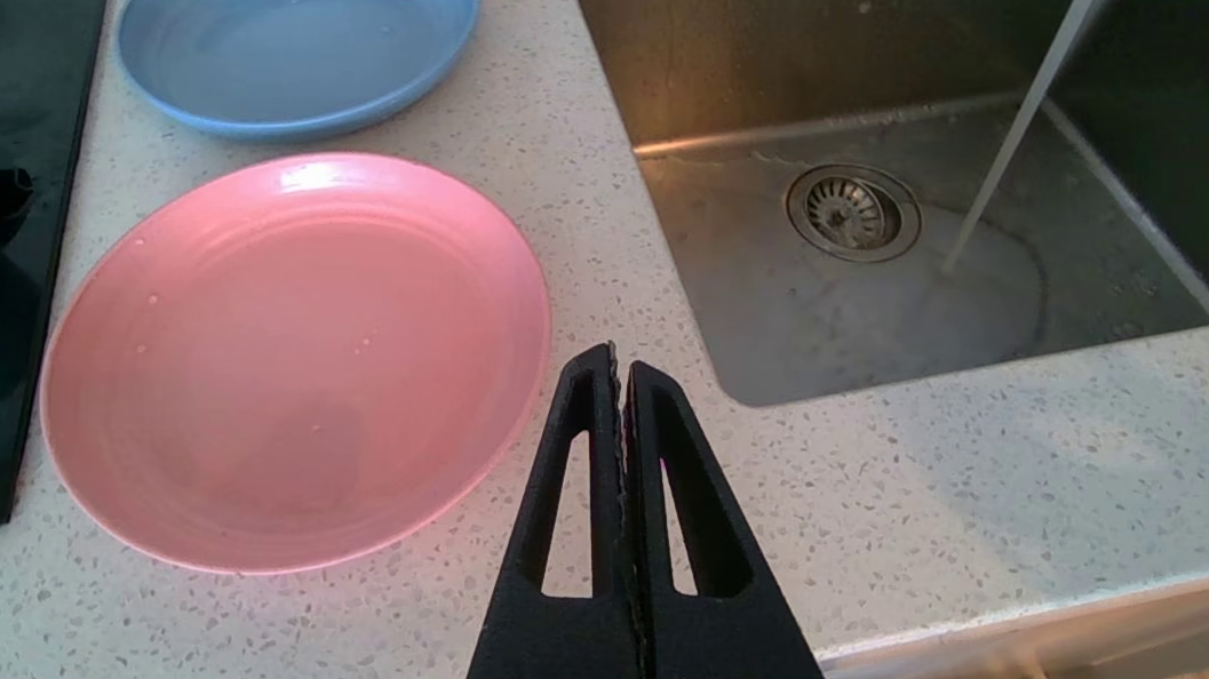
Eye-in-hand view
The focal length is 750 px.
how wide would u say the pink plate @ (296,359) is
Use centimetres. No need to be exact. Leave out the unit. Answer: 20
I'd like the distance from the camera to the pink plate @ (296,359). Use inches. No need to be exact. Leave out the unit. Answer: 12
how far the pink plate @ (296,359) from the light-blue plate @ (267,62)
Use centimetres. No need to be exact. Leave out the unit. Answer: 21
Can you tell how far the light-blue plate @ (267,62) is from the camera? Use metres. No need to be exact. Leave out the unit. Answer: 0.42
